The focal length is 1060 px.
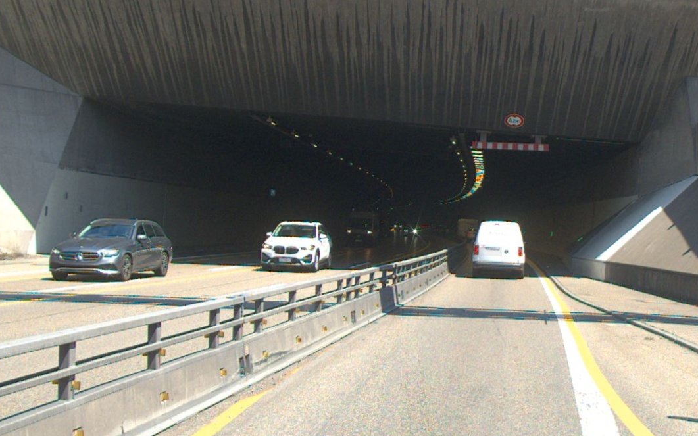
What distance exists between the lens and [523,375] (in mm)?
11794

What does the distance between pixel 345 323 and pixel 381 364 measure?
282 cm

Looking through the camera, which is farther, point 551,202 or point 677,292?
point 551,202

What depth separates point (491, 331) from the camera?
17.1 metres

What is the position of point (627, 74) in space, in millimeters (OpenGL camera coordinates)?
(9880, 4859, -37021)

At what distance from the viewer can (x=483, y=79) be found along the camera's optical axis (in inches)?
1501

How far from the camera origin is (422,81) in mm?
38634

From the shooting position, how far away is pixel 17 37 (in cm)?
3948

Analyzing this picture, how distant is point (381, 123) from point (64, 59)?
11.9m

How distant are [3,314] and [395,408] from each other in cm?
1048

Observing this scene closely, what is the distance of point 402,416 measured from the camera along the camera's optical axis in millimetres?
8992

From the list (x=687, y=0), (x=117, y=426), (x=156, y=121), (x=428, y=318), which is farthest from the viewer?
(x=156, y=121)

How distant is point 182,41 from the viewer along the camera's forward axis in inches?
1517

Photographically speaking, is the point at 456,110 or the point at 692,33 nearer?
the point at 692,33

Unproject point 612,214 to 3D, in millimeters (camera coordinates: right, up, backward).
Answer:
(11493, 134, -45551)

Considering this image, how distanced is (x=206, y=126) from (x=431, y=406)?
4021 cm

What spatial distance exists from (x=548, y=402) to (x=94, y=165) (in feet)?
117

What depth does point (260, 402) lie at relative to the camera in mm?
9703

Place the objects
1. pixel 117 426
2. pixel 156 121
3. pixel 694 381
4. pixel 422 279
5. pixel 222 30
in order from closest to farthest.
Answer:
1. pixel 117 426
2. pixel 694 381
3. pixel 422 279
4. pixel 222 30
5. pixel 156 121

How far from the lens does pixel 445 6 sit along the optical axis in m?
35.6

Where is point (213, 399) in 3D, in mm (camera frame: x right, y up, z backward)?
(-1169, -1505, -9367)

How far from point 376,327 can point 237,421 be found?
8628mm

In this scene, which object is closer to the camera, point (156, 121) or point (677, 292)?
point (677, 292)
